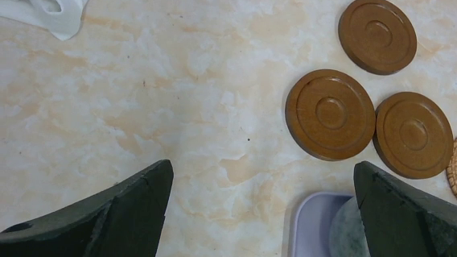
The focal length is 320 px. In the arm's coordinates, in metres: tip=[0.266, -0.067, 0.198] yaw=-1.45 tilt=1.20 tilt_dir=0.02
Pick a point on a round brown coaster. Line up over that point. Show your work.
Round brown coaster: at (330, 108)
Spot straight below the gripper: (222, 201)
Error right in the picture ≈ 0.121 m
Error up in the picture ≈ 0.108 m
Picture right, in the arm's axes = (cos(yaw), sin(yaw)) = (cos(-1.45), sin(-1.45)) = (0.121, -0.993)
Picture up, in the arm's axes = (-sin(yaw), cos(yaw)) = (0.993, 0.121)
Move = error right * picture right + error up * picture up = 0.121 * (0.121, -0.993) + 0.108 * (0.993, 0.121) = (0.122, -0.107) m
Target = tip + move = (0.266, -0.067) + (0.122, -0.107) = (0.388, -0.174) m
Distance to move = sqrt(0.122^2 + (-0.107)^2) = 0.162 m
Already lined up (within 0.02 m)? 0.162 >= 0.02, so no
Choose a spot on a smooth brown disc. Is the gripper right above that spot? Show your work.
Smooth brown disc: at (413, 132)
Spot straight below the gripper: (222, 201)
Error right in the picture ≈ 0.232 m
Error up in the picture ≈ 0.088 m
Picture right, in the arm's axes = (cos(yaw), sin(yaw)) = (cos(-1.45), sin(-1.45)) = (0.121, -0.993)
Picture up, in the arm's axes = (-sin(yaw), cos(yaw)) = (0.993, 0.121)
Move = error right * picture right + error up * picture up = 0.232 * (0.121, -0.993) + 0.088 * (0.993, 0.121) = (0.115, -0.220) m
Target = tip + move = (0.266, -0.067) + (0.115, -0.220) = (0.381, -0.287) m
Distance to move = sqrt(0.115^2 + (-0.220)^2) = 0.248 m
Lined up (within 0.02 m)? 0.248 >= 0.02, so no
